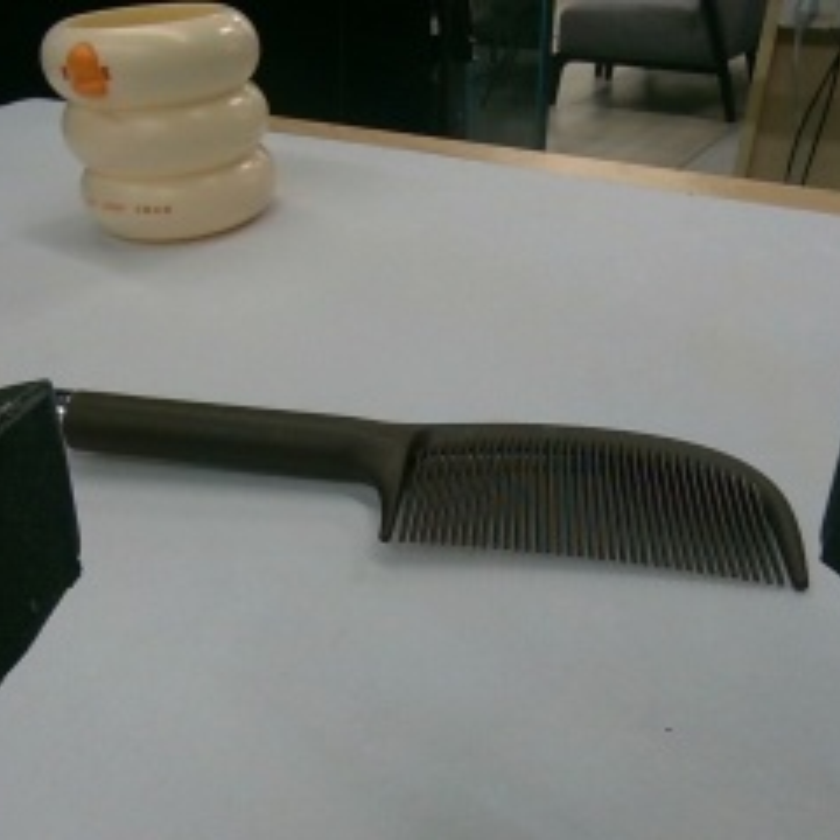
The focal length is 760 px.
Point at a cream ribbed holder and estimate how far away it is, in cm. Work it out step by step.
Location: (152, 64)
Endpoints: (64, 136), (268, 105)
Span in the image = √((268 − 64)² + (136 − 105)²) = 206 px
Real span ≈ 10.0 cm
Distance from the camera = focal length × real span / span in the image = 760 × 10.0 / 206 = 36.9 cm
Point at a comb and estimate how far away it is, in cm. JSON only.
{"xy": [572, 491], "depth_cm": 20.6}
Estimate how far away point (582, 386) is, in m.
0.259
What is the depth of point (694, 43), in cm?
305.8
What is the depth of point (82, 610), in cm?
18.9
